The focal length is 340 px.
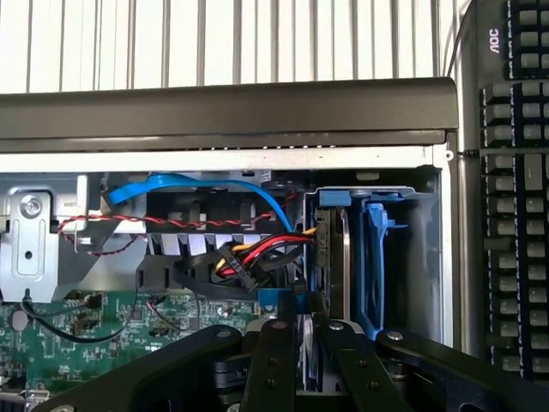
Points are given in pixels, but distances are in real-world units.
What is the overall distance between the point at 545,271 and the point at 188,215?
0.300 meters

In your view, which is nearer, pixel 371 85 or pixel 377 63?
pixel 371 85

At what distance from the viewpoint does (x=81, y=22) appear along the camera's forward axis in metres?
0.380

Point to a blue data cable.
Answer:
[176,180]

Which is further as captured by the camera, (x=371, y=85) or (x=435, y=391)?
(x=371, y=85)

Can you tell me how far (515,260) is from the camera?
28.6 cm

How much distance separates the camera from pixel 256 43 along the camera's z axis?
14.26 inches

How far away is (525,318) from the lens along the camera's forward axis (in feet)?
0.937

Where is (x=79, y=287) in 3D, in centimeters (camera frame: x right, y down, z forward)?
(-20.5, 8.2, 35.2)

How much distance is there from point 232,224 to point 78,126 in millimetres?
109

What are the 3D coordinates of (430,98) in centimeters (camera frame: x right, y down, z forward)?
(7.7, -5.5, 16.5)

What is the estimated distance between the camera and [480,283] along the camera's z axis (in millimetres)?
308

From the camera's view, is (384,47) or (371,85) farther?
(384,47)

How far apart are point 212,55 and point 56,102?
8.49 inches

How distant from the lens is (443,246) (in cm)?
16.4

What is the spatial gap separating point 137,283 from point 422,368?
0.722ft

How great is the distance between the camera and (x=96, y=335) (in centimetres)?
33.8

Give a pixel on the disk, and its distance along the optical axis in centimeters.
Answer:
(330, 249), 18.7 centimeters

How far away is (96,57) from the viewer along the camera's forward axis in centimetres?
37.6
